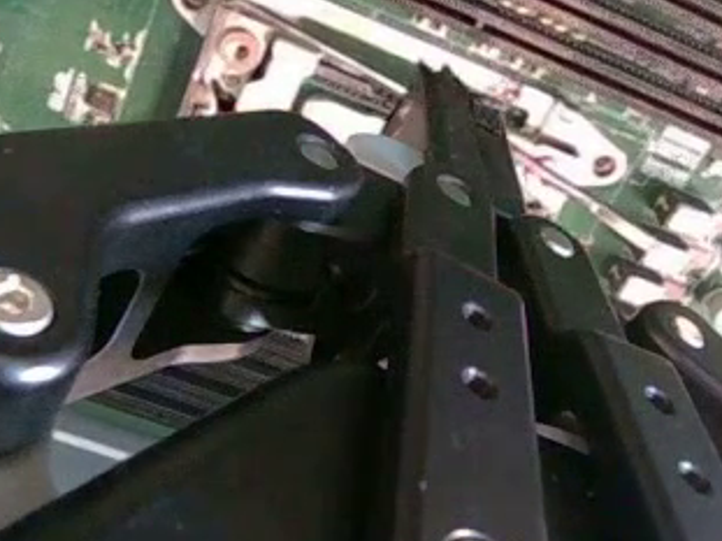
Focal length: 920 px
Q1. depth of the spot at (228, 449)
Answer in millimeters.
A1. Around 75 millimetres.

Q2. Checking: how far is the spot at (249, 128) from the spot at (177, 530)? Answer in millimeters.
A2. About 56 millimetres apart.

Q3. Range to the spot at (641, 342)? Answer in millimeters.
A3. 116 millimetres or so.

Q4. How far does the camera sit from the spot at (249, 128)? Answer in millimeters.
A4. It's about 110 millimetres away.

